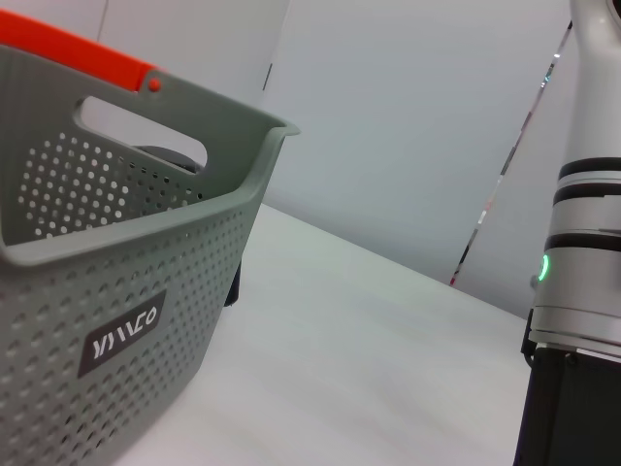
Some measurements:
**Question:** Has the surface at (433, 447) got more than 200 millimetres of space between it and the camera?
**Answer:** Yes.

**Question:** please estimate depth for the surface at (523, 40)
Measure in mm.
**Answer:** 813 millimetres.

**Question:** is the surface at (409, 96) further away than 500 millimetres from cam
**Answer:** Yes.

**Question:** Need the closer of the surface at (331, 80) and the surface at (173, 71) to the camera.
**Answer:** The surface at (173, 71).

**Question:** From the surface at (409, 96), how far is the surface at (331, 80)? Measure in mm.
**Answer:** 123 millimetres.

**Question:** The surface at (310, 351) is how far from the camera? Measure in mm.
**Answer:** 516 millimetres.

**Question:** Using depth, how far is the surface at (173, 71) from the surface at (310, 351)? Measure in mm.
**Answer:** 391 millimetres.

